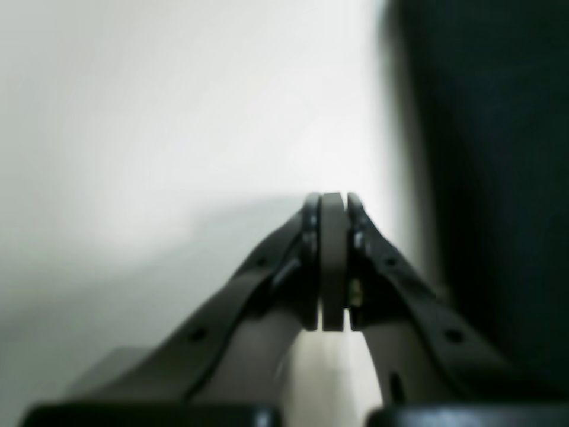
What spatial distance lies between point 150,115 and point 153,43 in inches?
1.18

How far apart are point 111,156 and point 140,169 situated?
1.2 cm

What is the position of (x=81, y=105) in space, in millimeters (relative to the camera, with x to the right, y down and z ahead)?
(-77, -41, 135)

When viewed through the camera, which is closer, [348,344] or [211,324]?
[211,324]

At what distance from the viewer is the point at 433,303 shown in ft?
0.221

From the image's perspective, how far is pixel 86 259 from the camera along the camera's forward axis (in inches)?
5.04

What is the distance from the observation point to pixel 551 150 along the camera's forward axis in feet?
0.444

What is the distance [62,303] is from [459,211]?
0.160 metres

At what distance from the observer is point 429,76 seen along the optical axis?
0.444 feet

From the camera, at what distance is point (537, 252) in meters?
0.131

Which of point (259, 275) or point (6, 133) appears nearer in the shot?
point (259, 275)

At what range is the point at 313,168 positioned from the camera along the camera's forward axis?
0.131 meters

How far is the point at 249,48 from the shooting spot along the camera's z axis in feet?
0.447

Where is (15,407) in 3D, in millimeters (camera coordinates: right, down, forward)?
(-93, 67, 122)

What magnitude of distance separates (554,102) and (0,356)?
249mm

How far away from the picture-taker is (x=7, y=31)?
137mm

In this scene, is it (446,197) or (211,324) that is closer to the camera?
(211,324)

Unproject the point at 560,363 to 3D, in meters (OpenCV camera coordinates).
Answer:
(0.122, 0.067, 0.125)

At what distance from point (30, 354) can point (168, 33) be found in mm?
130

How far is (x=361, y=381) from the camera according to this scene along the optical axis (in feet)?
0.411

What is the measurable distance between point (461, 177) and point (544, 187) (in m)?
0.042
